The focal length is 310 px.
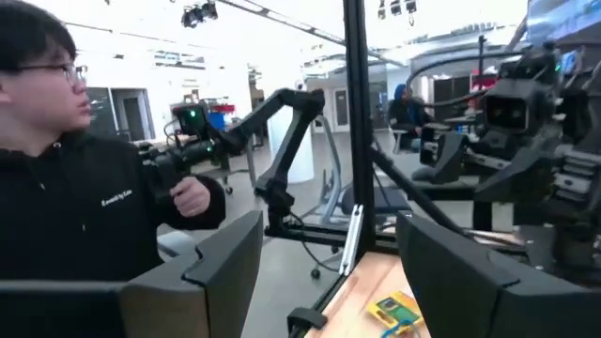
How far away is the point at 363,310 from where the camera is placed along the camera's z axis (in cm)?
48.5

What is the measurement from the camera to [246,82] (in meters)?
5.017

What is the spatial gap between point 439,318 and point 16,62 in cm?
66.3

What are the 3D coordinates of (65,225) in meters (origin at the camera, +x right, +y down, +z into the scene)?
(-0.399, 0.094, 0.513)

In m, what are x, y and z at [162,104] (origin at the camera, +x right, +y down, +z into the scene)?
(-2.278, -1.087, 5.034)

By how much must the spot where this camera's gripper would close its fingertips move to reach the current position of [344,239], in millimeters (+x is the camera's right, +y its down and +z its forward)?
(91, 143, 600)

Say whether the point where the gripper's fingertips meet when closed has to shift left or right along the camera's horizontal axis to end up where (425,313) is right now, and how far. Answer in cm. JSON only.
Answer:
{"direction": "right", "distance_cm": 2.5}

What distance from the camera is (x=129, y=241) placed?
0.604 metres

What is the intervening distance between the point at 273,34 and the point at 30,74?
186.33 inches

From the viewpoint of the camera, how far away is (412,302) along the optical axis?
1.554 feet

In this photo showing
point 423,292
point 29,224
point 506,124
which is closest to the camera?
point 423,292

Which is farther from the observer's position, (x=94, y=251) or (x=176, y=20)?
(x=176, y=20)

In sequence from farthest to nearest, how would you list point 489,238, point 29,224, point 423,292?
point 489,238, point 29,224, point 423,292

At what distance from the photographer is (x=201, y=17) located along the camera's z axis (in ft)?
15.785

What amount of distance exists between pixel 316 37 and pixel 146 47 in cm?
269.5

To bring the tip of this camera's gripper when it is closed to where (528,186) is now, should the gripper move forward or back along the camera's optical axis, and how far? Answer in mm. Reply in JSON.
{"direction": "forward", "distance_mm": 194}

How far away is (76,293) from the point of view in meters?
0.036

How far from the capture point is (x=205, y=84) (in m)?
5.089

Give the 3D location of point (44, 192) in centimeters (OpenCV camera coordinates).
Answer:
(-42.7, 3.8, 50.4)

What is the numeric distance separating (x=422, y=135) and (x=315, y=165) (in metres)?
4.262

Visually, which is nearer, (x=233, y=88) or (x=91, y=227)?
(x=91, y=227)

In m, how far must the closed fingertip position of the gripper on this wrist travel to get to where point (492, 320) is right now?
0.058

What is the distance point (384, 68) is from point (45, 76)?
500.0 cm

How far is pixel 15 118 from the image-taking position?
1.632 ft

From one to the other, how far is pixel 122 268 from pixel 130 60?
16.994 ft

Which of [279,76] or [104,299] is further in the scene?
[279,76]

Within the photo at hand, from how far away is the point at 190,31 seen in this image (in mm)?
4856
